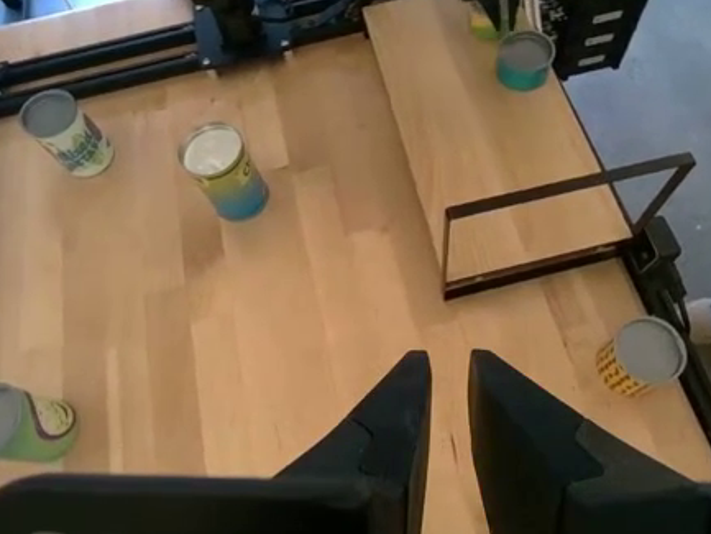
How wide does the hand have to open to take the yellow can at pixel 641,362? My estimate is 7.8 centimetres.
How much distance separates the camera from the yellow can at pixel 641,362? 48.0 centimetres from the camera.
